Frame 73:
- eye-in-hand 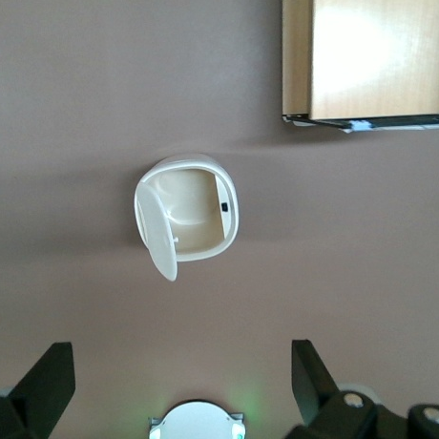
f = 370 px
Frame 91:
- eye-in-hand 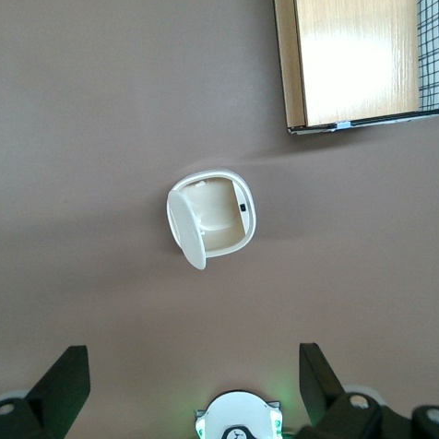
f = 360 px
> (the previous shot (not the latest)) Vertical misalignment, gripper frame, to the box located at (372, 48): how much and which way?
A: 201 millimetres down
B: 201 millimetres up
B: 201 millimetres up
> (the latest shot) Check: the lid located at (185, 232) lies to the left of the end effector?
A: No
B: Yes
B: Yes
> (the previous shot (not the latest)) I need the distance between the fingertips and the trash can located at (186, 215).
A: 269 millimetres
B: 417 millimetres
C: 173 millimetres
B: 417 millimetres
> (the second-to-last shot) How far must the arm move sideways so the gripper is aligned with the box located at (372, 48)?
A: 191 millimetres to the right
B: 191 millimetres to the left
A: 191 millimetres to the right
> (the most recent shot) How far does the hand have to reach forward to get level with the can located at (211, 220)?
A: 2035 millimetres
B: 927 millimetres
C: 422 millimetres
C: 422 millimetres
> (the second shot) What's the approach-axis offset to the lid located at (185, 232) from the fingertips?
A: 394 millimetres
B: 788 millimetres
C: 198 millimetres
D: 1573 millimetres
A: 394 millimetres
